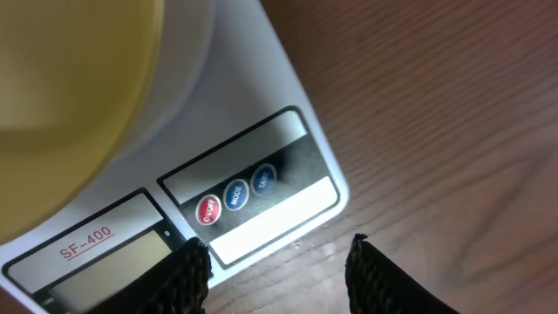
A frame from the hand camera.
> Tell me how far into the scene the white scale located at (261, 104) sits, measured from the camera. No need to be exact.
120 millimeters
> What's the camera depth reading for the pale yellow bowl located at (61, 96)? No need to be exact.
89 millimeters
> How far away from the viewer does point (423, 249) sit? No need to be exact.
173 millimeters
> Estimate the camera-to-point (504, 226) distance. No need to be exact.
179 millimeters
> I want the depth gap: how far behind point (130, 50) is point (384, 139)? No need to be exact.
67 millimeters
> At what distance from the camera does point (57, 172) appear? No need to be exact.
75 millimeters
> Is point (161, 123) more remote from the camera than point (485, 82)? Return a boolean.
false
